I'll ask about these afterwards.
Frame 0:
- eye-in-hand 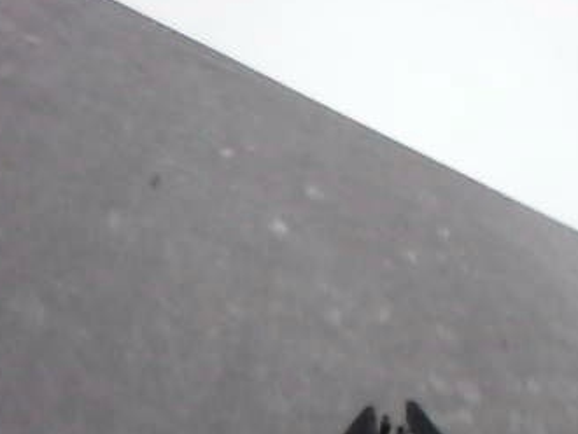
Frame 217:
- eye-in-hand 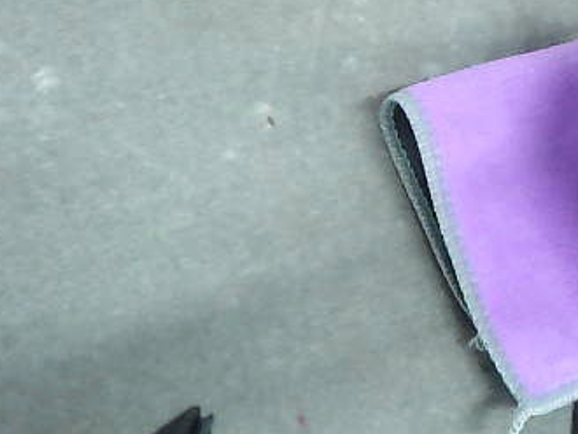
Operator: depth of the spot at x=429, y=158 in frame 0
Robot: About 75 cm.
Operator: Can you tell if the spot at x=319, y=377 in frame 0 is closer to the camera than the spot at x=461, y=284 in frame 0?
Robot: Yes.
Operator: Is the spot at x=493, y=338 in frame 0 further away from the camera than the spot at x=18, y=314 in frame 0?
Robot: Yes.
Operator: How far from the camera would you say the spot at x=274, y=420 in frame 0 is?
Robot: The depth is 34 cm.
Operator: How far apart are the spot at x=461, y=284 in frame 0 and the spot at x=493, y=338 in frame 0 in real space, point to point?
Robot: approx 6 cm
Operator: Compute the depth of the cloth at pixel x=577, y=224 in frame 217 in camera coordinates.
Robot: About 29 cm from the camera.
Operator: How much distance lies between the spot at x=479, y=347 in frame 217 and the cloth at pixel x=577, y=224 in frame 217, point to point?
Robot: 6 cm
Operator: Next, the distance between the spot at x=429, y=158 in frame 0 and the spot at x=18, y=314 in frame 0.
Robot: Best guess: 49 cm.
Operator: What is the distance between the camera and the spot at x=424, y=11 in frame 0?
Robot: That's 69 cm.
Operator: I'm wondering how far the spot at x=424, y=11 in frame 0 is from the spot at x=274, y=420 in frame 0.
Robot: Around 45 cm.
